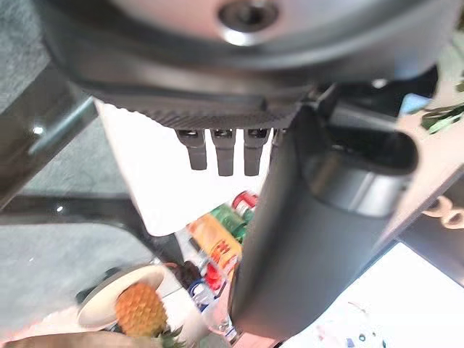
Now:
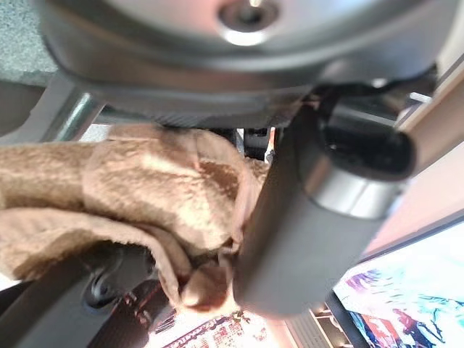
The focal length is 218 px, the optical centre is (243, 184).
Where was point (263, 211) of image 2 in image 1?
on the gripper
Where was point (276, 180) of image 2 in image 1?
on the gripper
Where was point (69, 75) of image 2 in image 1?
on the gripper
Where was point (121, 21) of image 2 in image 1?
on the gripper
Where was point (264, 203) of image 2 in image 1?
on the gripper
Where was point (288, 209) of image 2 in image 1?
on the gripper
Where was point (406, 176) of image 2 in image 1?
on the gripper
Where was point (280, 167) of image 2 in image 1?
on the gripper
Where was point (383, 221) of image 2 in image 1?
on the gripper
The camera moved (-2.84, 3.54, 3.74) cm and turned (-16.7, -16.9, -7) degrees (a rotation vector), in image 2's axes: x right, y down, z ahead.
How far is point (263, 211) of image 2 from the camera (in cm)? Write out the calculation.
Match in image 1: it moves with the camera, so can't triangulate
Depth ≈ 7.3 cm
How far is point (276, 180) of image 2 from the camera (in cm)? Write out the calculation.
Match in image 1: it moves with the camera, so can't triangulate
Depth ≈ 6.6 cm
